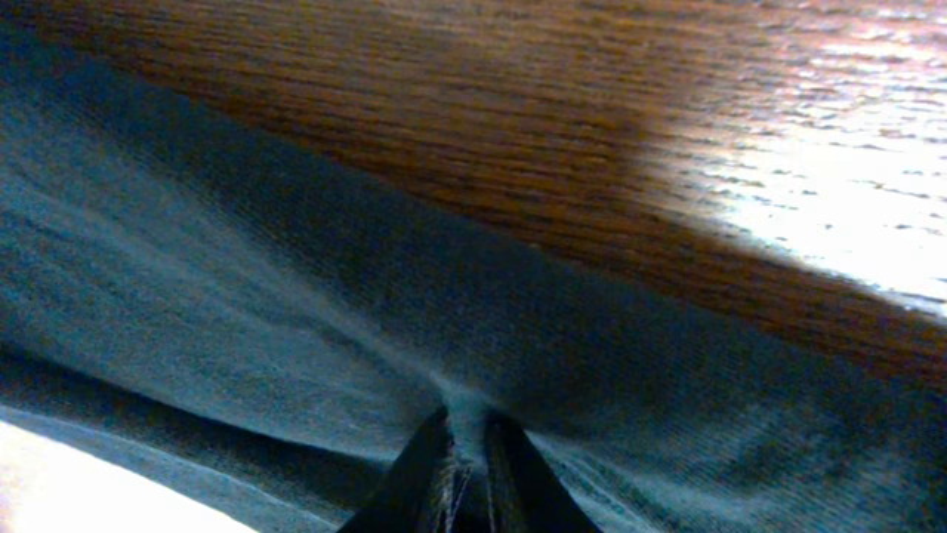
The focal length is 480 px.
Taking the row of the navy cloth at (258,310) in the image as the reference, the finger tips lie below it.
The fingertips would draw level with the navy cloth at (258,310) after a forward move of 0.5 centimetres.
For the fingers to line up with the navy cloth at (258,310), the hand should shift 3.9 centimetres left.
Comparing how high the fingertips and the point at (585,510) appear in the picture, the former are higher.
